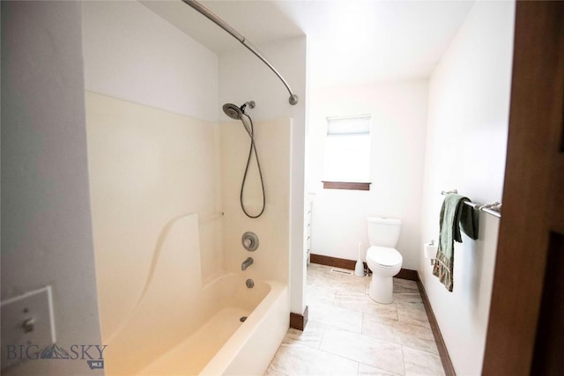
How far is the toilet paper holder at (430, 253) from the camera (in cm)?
159.6
